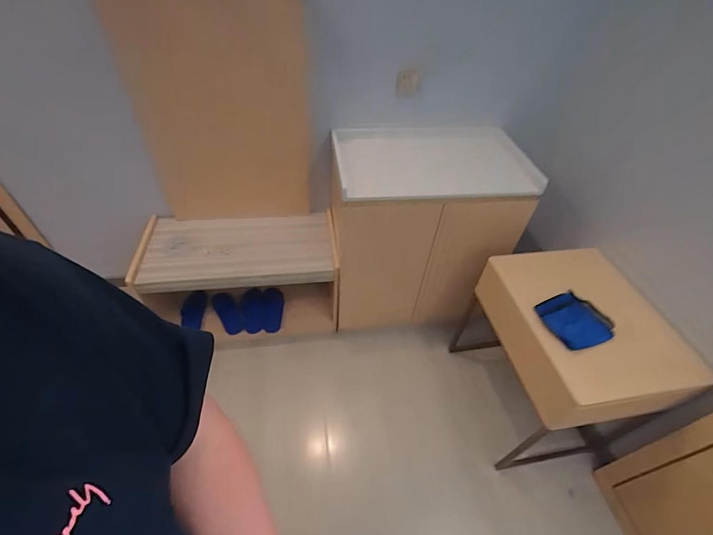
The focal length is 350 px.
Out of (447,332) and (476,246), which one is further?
(447,332)

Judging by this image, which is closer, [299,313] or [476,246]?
[476,246]

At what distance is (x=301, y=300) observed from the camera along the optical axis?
70.34 inches

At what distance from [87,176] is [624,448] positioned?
7.569 ft

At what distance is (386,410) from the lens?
1537 millimetres

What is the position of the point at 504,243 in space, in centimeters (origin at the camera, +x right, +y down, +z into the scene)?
(56.1, -9.2, 132.2)

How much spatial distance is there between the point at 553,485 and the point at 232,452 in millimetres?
1400

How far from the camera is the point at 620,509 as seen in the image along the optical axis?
1203mm

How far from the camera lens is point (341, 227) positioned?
131.7 centimetres

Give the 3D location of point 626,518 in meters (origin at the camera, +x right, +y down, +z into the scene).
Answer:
(0.913, 0.846, 1.177)

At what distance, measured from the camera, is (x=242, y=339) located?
1.594 meters

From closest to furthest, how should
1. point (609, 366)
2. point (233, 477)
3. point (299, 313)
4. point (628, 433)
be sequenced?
point (233, 477)
point (609, 366)
point (628, 433)
point (299, 313)

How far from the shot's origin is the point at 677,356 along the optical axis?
0.941 m

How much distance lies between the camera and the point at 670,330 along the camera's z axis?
97.4cm

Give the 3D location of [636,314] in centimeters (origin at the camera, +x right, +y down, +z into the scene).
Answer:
(82.2, 13.7, 102.3)

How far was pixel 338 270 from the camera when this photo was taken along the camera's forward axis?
1.409m

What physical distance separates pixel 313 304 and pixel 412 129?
0.950 meters

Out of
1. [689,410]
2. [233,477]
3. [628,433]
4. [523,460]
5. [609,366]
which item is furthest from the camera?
[523,460]

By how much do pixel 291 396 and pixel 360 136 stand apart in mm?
1163

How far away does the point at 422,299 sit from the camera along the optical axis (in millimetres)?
1537

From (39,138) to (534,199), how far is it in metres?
1.836

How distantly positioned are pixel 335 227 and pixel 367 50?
2.474 feet

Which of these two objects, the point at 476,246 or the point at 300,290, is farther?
the point at 300,290
